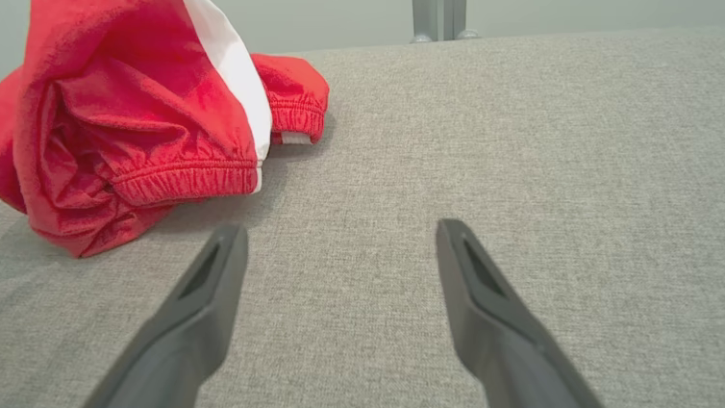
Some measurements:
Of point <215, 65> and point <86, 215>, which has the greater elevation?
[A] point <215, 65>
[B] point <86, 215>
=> [A] point <215, 65>
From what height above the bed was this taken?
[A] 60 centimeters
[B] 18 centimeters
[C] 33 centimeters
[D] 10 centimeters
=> [B] 18 centimeters
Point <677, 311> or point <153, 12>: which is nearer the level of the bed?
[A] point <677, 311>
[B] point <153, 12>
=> [A] point <677, 311>
